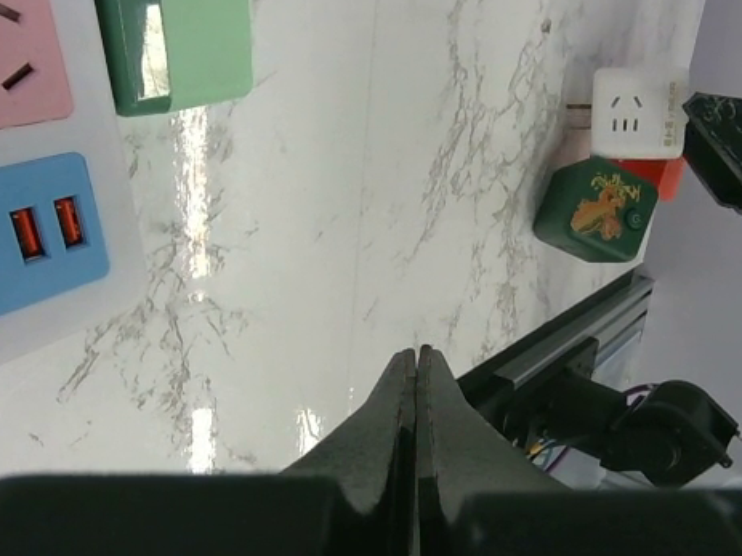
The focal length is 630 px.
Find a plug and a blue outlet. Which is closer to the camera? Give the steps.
Plug: at (640, 120), depth ≈ 43.0 cm
Blue outlet: at (20, 229), depth ≈ 14.5 cm
Depths: 14.5 < 43.0
Closer: blue outlet
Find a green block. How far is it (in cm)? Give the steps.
Location: (596, 209)
Edge pixels: (547, 189), (644, 231)
Size in the image = √((644 − 547)² + (231 − 189)²) = 106 px
True size ≈ 7.2 cm
Distance from the camera = focal length × true size ÷ size in the image = 630 × 7.2 ÷ 106 = 42.8 cm
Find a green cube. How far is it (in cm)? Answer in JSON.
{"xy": [173, 8], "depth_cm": 16.1}
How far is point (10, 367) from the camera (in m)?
0.183
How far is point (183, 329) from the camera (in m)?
0.230
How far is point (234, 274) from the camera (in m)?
0.242
